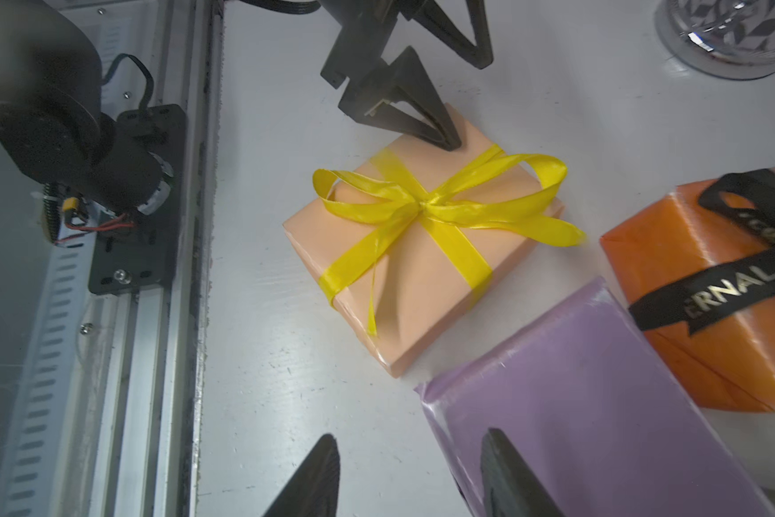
(1) If this photo were placed immediately to the left of another photo, would the lilac box at (635, 468) be closer to the join than to this photo's outer edge?
(1) yes (2) no
Solution: (1)
(2) The orange box at (732, 364) gets reached by a sideways scan starting at the image centre if the scan goes which way, right or left?
(1) right (2) left
Solution: (1)
